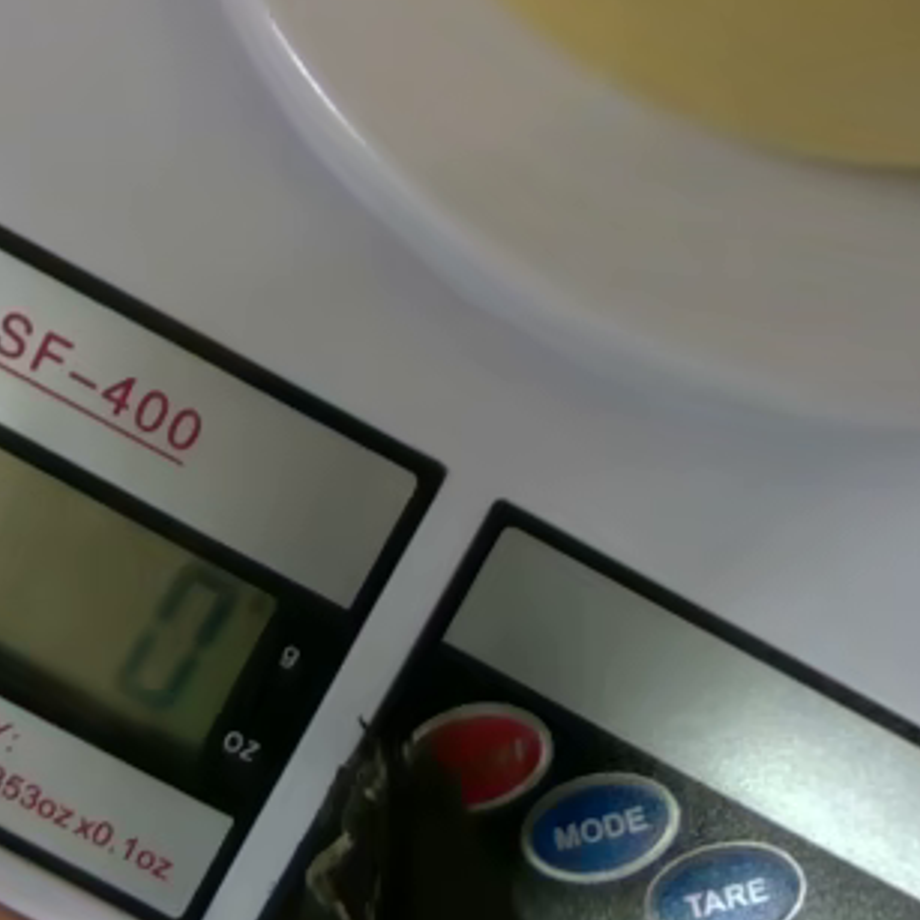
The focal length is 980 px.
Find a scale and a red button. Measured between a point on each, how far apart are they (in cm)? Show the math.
Scale: at (124, 495), depth ≈ 9.6 cm
Red button: at (489, 744), depth ≈ 9.7 cm
Gap across the image ≈ 4.4 cm
Depth gap = 9.7 − 9.6 = 0.1 cm
Total distance = √(gap across the image² + depth gap²) = √(4.4² + 0.1²) = 4.4 cm
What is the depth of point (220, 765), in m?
0.098
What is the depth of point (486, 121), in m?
0.081
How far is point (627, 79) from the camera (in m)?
0.080
